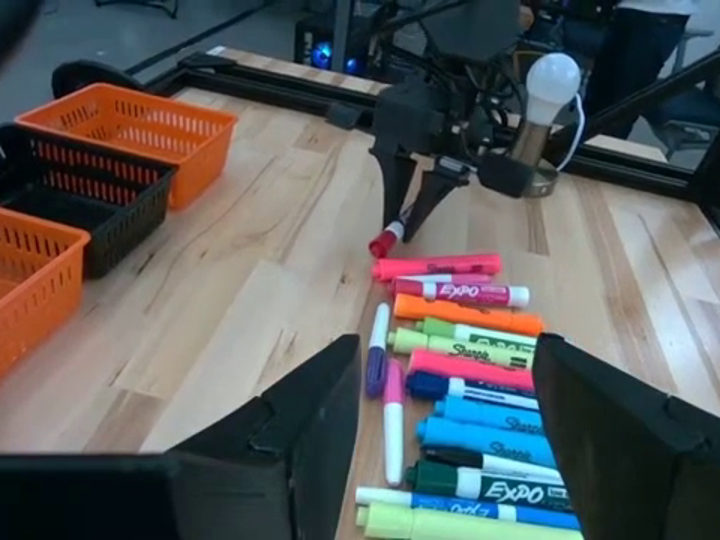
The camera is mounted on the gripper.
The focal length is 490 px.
The spot at x=299, y=347 lies at roughly 35.3 cm from the camera.
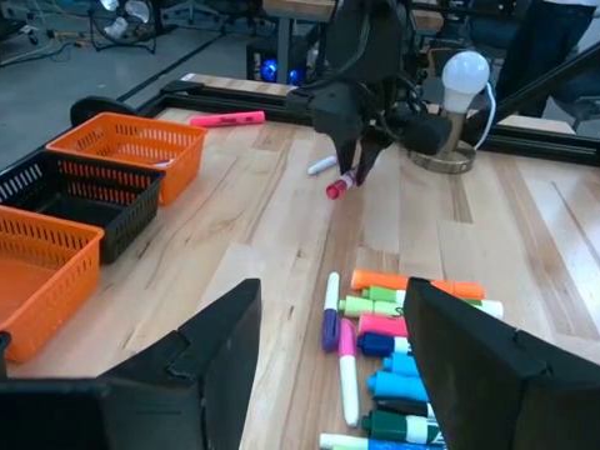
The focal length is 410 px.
The spot at x=65, y=346 lies at roughly 31.2 cm from the camera.
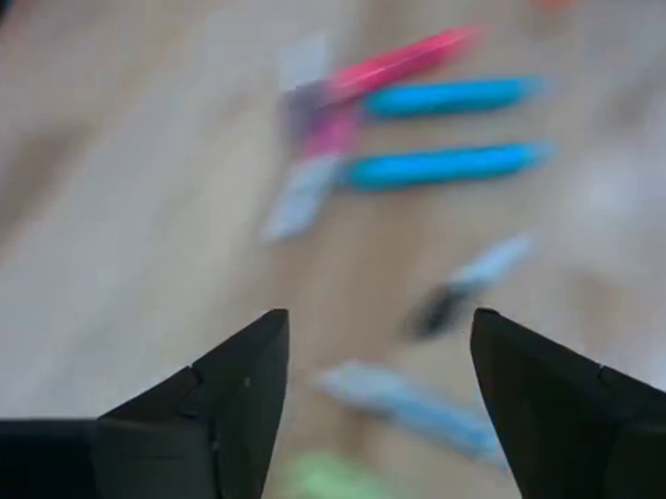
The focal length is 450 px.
The spot at x=504, y=365 lies at roughly 8.9 cm from the camera.
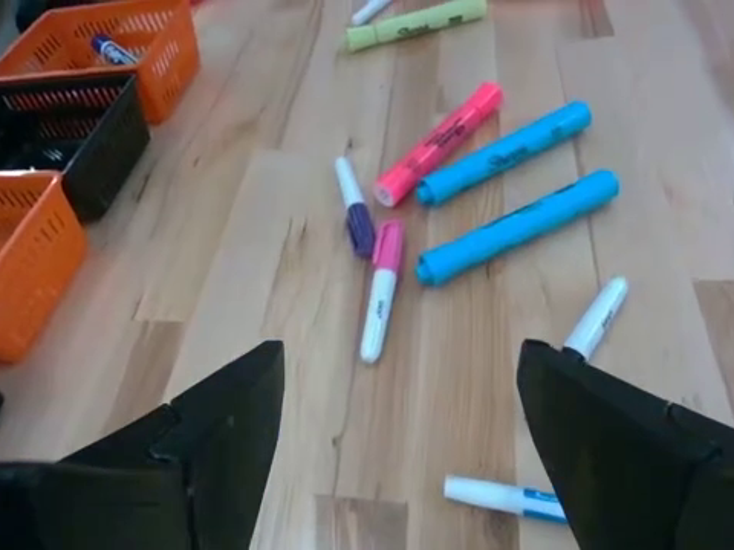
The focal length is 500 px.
The spot at x=586, y=159 lies at roughly 30.5 cm from the camera.
